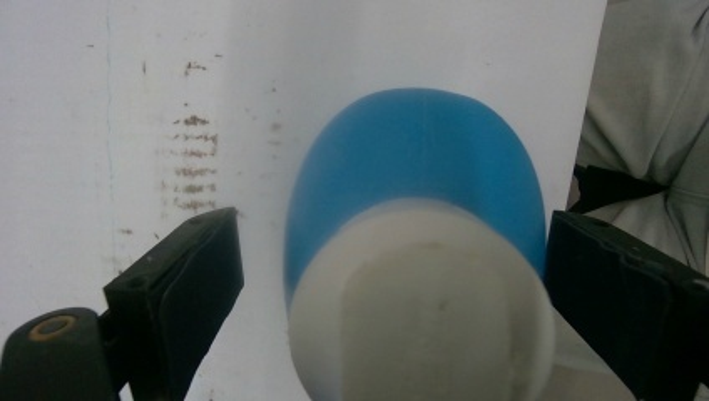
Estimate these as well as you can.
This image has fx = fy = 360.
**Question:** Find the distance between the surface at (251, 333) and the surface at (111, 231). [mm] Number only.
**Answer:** 123

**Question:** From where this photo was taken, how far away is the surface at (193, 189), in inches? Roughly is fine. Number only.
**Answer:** 10

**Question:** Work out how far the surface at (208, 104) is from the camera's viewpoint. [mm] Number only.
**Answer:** 232

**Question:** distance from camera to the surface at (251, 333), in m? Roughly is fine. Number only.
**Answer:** 0.25

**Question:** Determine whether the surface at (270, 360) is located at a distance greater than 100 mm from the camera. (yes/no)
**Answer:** Yes.

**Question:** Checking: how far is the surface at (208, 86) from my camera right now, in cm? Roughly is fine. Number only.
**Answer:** 23

